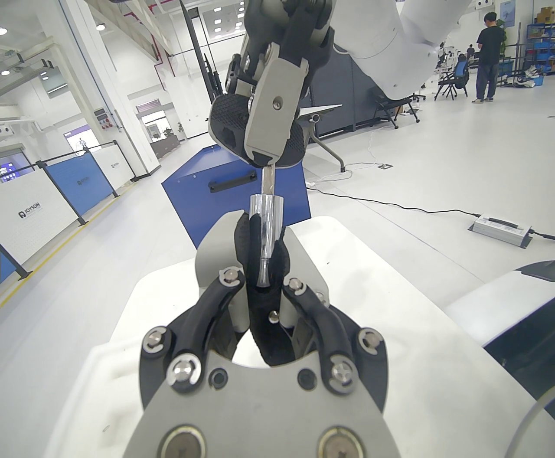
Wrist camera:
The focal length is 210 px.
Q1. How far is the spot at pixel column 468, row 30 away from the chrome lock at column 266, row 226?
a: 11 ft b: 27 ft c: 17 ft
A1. b: 27 ft

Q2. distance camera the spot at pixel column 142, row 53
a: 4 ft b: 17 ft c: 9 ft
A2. b: 17 ft

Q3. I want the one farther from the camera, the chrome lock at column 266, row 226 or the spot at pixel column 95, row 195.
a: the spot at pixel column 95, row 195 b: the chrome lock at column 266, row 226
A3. a: the spot at pixel column 95, row 195

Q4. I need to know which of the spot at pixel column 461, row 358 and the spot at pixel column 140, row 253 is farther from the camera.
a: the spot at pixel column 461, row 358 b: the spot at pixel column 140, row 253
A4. b: the spot at pixel column 140, row 253

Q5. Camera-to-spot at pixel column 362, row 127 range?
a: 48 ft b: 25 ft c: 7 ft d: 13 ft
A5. d: 13 ft

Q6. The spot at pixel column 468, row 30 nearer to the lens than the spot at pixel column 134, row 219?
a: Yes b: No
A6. b: No

